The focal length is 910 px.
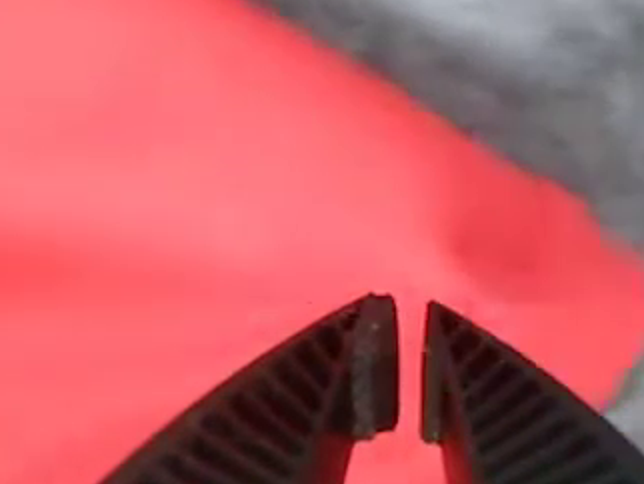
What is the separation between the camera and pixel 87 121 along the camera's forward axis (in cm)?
16.7

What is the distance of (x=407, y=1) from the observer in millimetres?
151

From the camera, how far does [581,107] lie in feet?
0.515

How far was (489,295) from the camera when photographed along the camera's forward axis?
0.171m

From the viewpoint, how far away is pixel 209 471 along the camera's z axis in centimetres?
9.8

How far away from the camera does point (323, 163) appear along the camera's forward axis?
0.536ft

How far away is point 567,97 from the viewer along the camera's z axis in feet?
0.512

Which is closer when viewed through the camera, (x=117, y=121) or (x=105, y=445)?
(x=117, y=121)

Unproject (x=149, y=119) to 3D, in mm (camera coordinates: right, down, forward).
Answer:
(-31, -22, 166)

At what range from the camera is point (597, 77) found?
15.3cm

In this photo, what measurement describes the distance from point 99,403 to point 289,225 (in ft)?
0.199

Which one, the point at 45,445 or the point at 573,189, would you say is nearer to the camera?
the point at 573,189

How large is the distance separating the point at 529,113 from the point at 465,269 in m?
0.032

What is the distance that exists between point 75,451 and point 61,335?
0.034 m

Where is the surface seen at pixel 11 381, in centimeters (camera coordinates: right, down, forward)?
(-6.3, 2.8, 19.8)

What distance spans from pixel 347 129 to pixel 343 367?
0.056 meters

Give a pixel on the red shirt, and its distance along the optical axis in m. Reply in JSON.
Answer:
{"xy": [101, 199], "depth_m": 0.167}

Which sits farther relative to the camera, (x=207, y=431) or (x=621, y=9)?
(x=621, y=9)
